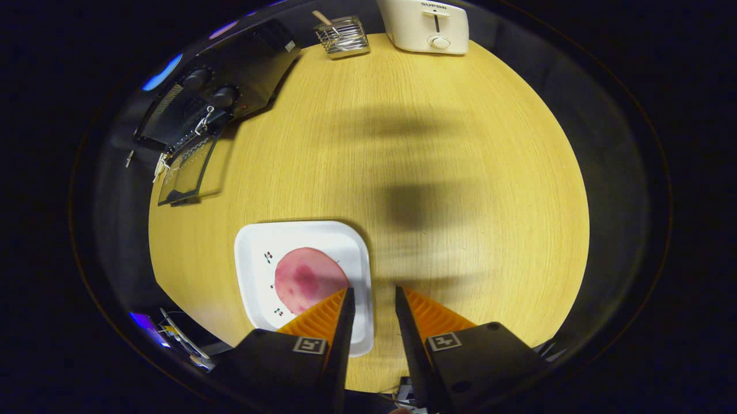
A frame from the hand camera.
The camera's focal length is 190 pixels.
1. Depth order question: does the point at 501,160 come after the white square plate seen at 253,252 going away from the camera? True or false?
false
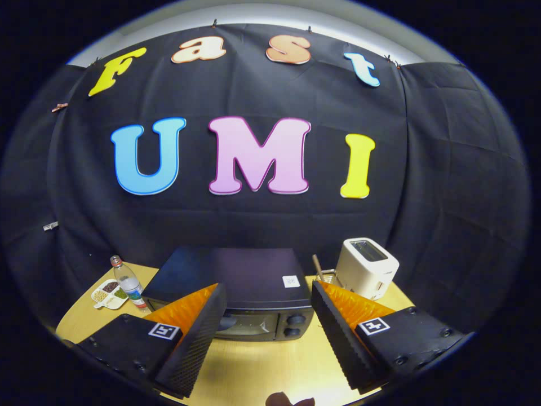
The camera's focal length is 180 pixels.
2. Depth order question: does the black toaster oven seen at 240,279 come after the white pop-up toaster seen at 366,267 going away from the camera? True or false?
false
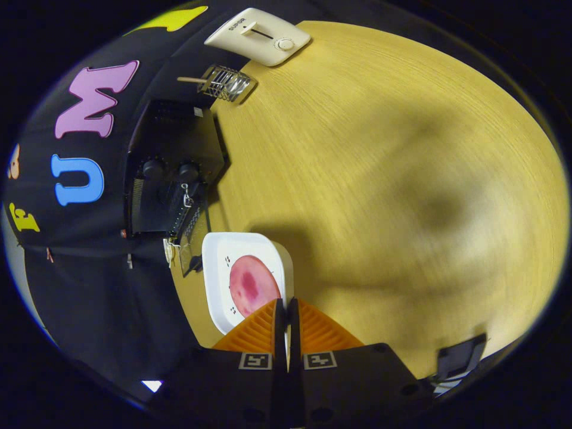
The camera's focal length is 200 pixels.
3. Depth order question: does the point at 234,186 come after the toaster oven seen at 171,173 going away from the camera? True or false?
true
